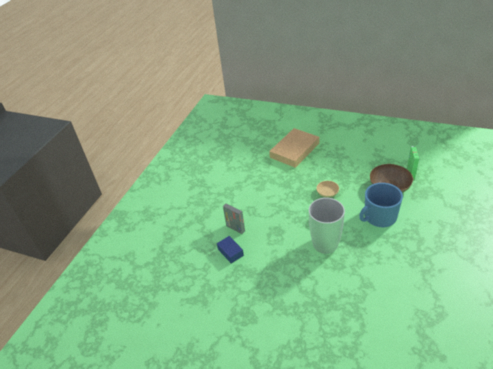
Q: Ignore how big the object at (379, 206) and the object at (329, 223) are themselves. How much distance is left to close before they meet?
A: 6 centimetres.
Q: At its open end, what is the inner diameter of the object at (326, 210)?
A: 7 centimetres.
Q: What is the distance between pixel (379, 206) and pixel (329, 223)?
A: 16 centimetres.
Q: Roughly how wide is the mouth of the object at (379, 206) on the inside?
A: 8 centimetres.
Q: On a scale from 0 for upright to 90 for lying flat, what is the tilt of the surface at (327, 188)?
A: 88°.
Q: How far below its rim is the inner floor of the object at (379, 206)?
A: 7 centimetres.
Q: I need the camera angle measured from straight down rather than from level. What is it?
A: 48°.
